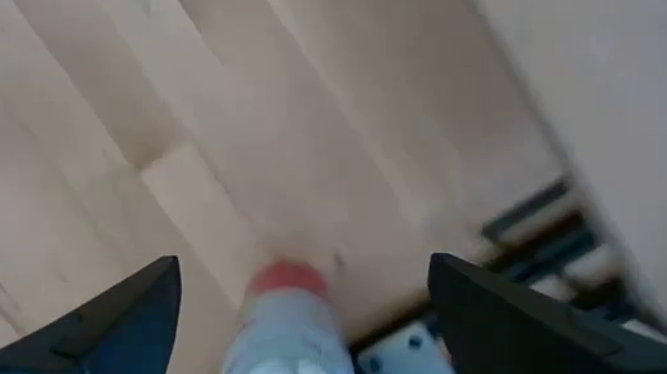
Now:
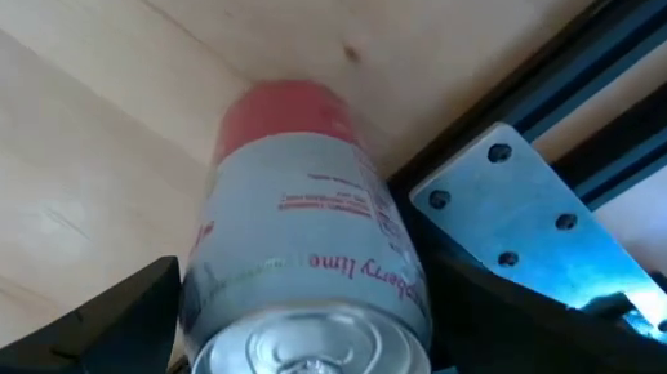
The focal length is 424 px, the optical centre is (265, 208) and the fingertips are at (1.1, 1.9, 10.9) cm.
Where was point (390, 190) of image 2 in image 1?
[349, 349]
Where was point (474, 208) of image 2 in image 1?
out of view
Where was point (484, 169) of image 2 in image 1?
[405, 351]
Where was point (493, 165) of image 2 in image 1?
[411, 350]
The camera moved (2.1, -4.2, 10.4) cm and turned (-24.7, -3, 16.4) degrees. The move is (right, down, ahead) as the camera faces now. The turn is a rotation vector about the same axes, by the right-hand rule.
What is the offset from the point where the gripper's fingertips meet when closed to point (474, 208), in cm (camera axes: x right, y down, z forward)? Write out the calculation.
In image 1: out of view, so can't triangulate
Depth by eye: about 18.1 cm
Right of the camera = (x - centre x) * depth / focal length = (474 - 265) * 18.1 / 424 = 8.9 cm
Down from the camera = (y - centre y) * depth / focal length = (208 - 208) * 18.1 / 424 = 0.0 cm
From the fingertips = (right, down, depth) - fingertips = (8.9, 0.0, 18.1) - (1.1, 1.9, 10.9) = (7.8, -1.9, 7.2) cm
Between the fingers? no
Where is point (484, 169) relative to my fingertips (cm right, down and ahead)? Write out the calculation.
In image 1: (405, 351)
Lens distortion: small
With the camera's turn undone = (405, 351) rotated by (24.7, 3, -16.4) degrees = (434, 118)
Shift in y = 118 - 169 = -51 px
Pixels from centre = 118 - 208 = -90 px
Depth = (focal length * move down - pixels from centre * move ahead) / shift = (424 * (-4.2) - (-90) * 10.4) / (-51) = (-1780.8 - (-936)) / (-51) = -844.8 / (-51) = 16.6 cm
Right of the camera = (x - centre x) * depth / focal length = (484 - 265) * 16.6 / 424 = 8.6 cm
Down from the camera = (y - centre y) * depth / focal length = (169 - 208) * 16.6 / 424 = -1.5 cm
From the fingertips = (right, down, depth) - fingertips = (8.6, -1.5, 16.6) - (1.1, 1.9, 10.9) = (7.5, -3.4, 5.7) cm
Between the fingers? no
